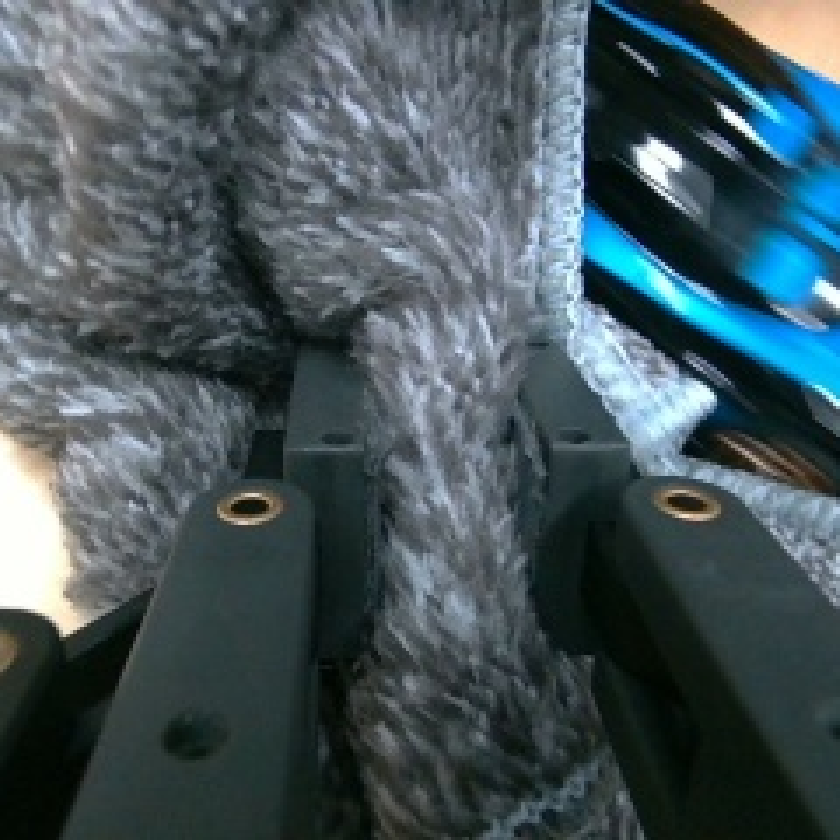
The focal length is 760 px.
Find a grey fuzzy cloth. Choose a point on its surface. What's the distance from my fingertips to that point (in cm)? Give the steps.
Where the fingertips would meet: at (447, 463), depth ≈ 11.2 cm
Grey fuzzy cloth: at (211, 183), depth ≈ 9.8 cm
Ahead = object depth - fingertip depth = 9.8 - 11.2 = -1.4 cm
Right of the fingertips ≈ -3.2 cm
Down from the fingertips ≈ -3.7 cm
Straight-line distance = sqrt(ahead^2 + right^2 + down^2) = sqrt((-1.4)^2 + (-3.2)^2 + (-3.7)^2) = 5.1 cm
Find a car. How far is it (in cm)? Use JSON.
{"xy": [806, 257], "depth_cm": 13.4}
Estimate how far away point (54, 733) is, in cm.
6.1
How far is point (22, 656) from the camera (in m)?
0.061
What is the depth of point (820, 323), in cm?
13.3
